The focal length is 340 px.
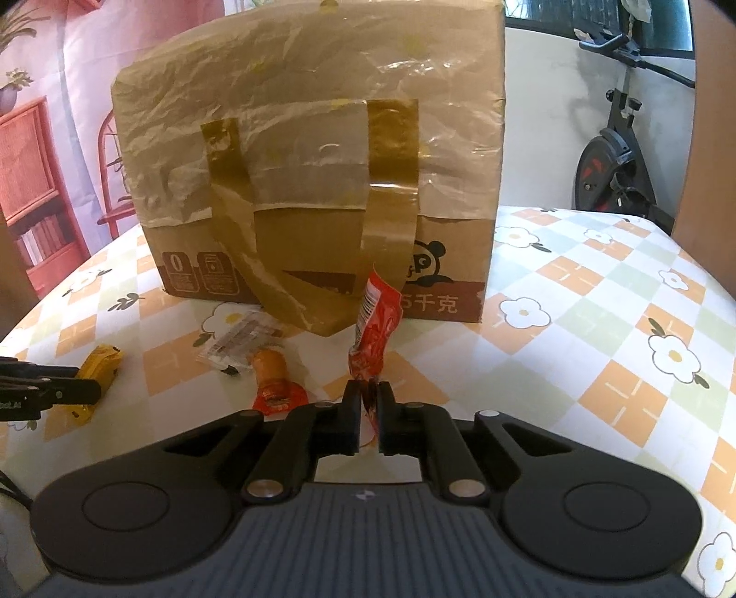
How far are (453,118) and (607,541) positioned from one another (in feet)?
0.62

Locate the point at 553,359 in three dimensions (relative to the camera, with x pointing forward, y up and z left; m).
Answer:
(0.208, -0.037, -0.129)

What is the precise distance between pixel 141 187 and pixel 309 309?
185mm

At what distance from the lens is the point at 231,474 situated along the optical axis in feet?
0.21

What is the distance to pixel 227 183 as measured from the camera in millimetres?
212

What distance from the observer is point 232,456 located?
0.07 meters

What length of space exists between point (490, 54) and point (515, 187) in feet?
5.29

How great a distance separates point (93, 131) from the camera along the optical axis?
0.66 m

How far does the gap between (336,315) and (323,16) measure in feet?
0.58

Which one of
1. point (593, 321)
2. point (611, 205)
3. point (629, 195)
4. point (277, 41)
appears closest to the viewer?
point (277, 41)

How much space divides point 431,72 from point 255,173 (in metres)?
0.12

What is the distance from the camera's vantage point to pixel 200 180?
21.4 cm

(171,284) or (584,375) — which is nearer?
(584,375)

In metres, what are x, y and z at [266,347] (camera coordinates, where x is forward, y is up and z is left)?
(0.238, -0.030, 0.070)

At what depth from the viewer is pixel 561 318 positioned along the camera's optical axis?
24.0 centimetres

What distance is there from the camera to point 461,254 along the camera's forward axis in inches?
8.39

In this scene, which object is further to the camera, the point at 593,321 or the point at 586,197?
the point at 586,197

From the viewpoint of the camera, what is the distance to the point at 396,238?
18.0 centimetres

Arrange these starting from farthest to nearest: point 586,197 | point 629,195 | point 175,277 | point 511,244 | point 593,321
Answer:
point 586,197 → point 629,195 → point 511,244 → point 175,277 → point 593,321

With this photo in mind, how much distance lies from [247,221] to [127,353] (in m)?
0.16

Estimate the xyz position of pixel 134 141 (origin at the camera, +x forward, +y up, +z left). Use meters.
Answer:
(0.206, 0.129, 0.182)

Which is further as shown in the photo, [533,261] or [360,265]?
[533,261]

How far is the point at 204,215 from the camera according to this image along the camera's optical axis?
0.754ft
